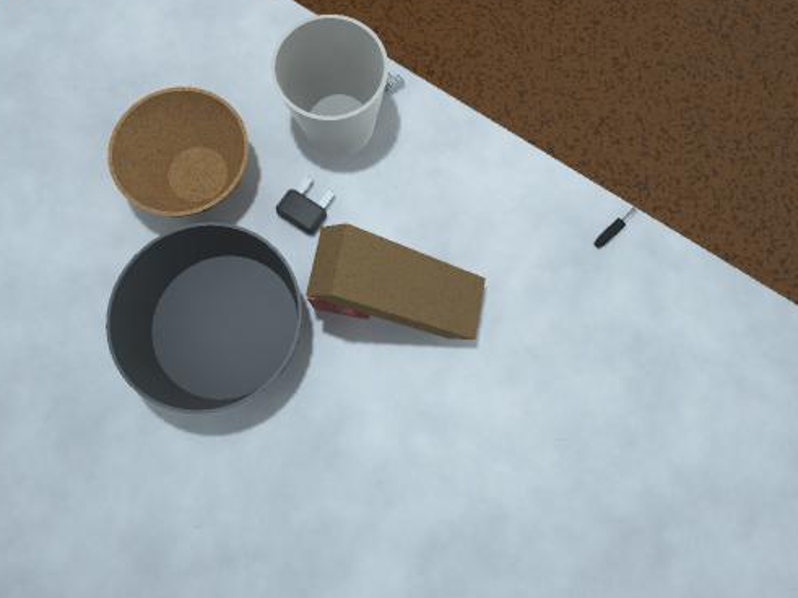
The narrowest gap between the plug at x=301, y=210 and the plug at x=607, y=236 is 220 millimeters.
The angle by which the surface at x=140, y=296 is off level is 82°.
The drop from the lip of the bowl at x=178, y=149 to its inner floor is 54 millimeters.
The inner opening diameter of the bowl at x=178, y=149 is 99 millimeters.
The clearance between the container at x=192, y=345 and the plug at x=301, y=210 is 36 millimeters.
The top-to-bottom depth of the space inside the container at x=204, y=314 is 63 millimeters.
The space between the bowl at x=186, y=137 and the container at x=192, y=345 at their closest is 11 millimeters.
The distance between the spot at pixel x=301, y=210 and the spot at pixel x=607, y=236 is 254 millimeters.
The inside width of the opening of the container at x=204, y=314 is 131 millimeters.
